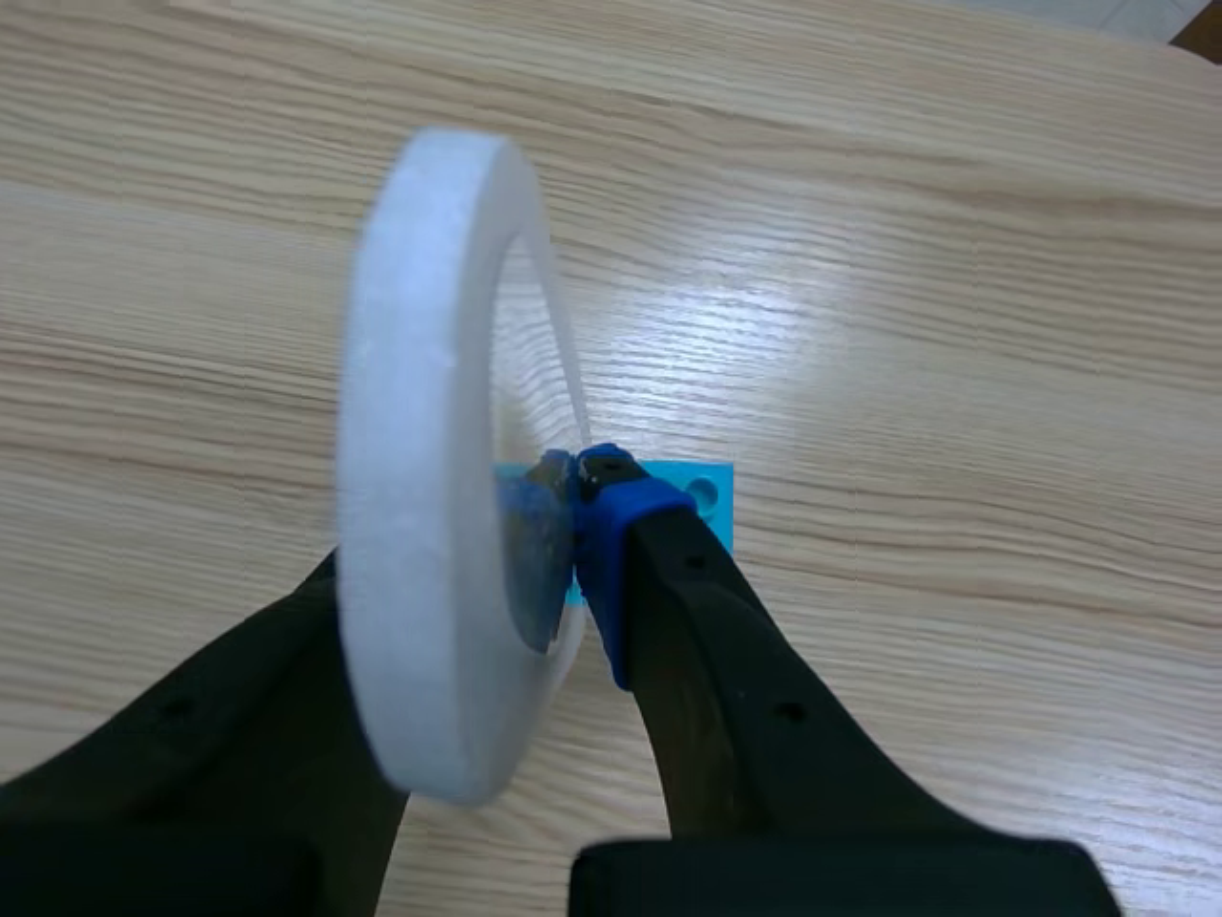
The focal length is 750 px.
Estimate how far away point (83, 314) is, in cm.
23.8
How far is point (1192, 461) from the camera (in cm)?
27.2
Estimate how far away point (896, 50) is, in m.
0.31
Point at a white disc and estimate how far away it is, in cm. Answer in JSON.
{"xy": [451, 688], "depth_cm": 6.7}
